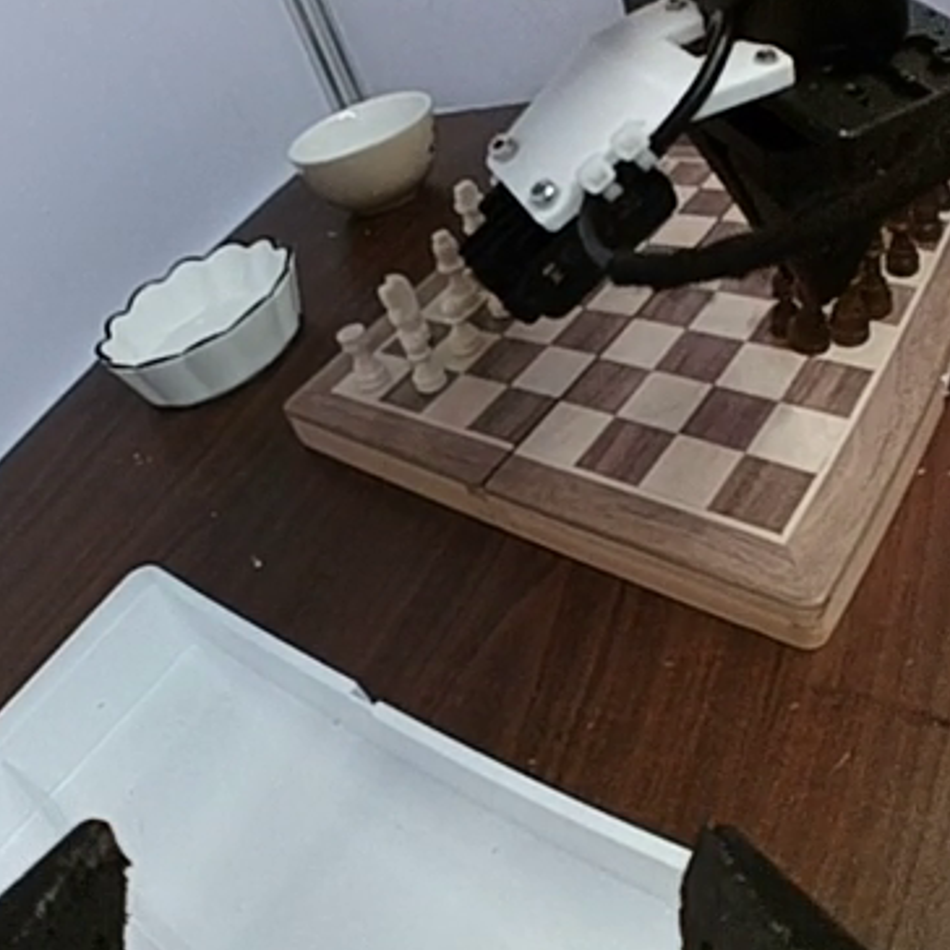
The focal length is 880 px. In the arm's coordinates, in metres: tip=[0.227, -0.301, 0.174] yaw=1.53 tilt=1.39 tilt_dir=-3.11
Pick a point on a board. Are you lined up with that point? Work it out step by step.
Board: pixel (643, 434)
Spot straight below the gripper: below the picture
Gap right in the picture ≈ 0.049 m
Gap up in the picture ≈ 0.226 m
Picture right, in the arm's axes = (cos(yaw), sin(yaw)) = (cos(1.53), sin(1.53)) = (0.041, 0.999)
Picture up, in the arm's axes = (-sin(yaw), cos(yaw)) = (-0.999, 0.041)
Move = gap right · picture right + gap up · picture up = 0.049 · (0.041, 0.999) + 0.226 · (-0.999, 0.041) = (-0.224, 0.058) m
Goal = tip + move = (0.227, -0.301) + (-0.224, 0.058) = (0.003, -0.243) m
Distance to move = √((-0.224)² + 0.058²) = 0.231 m
Lined up (within 0.02 m)? 0.231 ≥ 0.02, so no
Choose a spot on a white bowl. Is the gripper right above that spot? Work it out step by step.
White bowl: pixel (197, 353)
Spot straight below the gripper: below the picture
Gap right in the picture ≈ -0.171 m
Gap up in the picture ≈ 0.379 m
Picture right, in the arm's axes = (cos(yaw), sin(yaw)) = (cos(1.53), sin(1.53)) = (0.041, 0.999)
Picture up, in the arm's axes = (-sin(yaw), cos(yaw)) = (-0.999, 0.041)
Move = gap right · picture right + gap up · picture up = -0.171 · (0.041, 0.999) + 0.379 · (-0.999, 0.041) = (-0.386, -0.155) m
Goal = tip + move = (0.227, -0.301) + (-0.386, -0.155) = (-0.159, -0.456) m
Distance to move = √((-0.386)² + (-0.155)²) = 0.416 m
Lined up (within 0.02 m)? 0.416 ≥ 0.02, so no
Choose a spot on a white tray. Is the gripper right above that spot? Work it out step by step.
White tray: pixel (335, 862)
Spot straight below the gripper: below the picture
Gap right in the picture ≈ -0.085 m
Gap up in the picture ≈ 0.086 m
Picture right, in the arm's axes = (cos(yaw), sin(yaw)) = (cos(1.53), sin(1.53)) = (0.041, 0.999)
Picture up, in the arm's axes = (-sin(yaw), cos(yaw)) = (-0.999, 0.041)
Move = gap right · picture right + gap up · picture up = -0.085 · (0.041, 0.999) + 0.086 · (-0.999, 0.041) = (-0.089, -0.081) m
Goal = tip + move = (0.227, -0.301) + (-0.089, -0.081) = (0.138, -0.382) m
Distance to move = √((-0.089)² + (-0.081)²) = 0.120 m
Lined up (within 0.02 m)? 0.120 ≥ 0.02, so no
